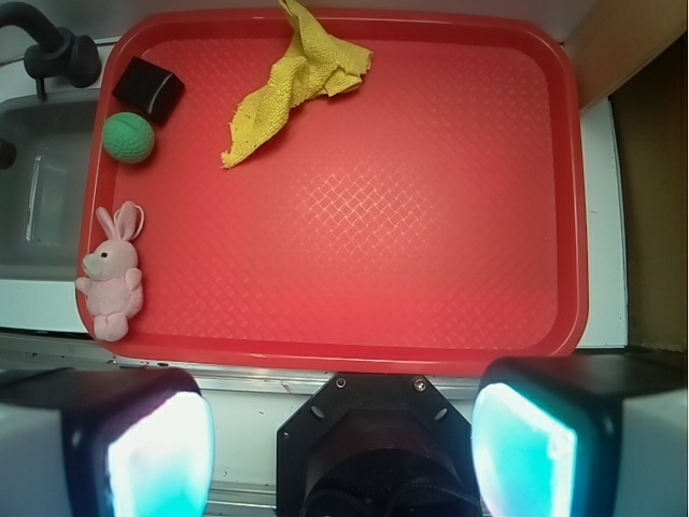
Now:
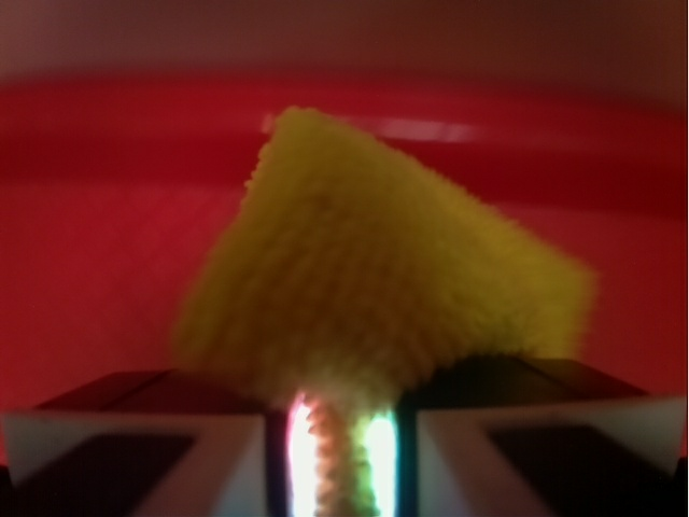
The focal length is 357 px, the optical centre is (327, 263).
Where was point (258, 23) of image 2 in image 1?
out of view
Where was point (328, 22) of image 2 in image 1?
out of view
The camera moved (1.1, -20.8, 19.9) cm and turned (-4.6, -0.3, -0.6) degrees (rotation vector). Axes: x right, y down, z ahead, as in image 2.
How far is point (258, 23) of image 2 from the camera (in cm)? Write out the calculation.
In image 1: out of view, so can't triangulate
Depth ≈ 9.1 cm
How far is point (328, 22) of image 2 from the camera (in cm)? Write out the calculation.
In image 1: out of view, so can't triangulate
Depth ≈ 9.1 cm
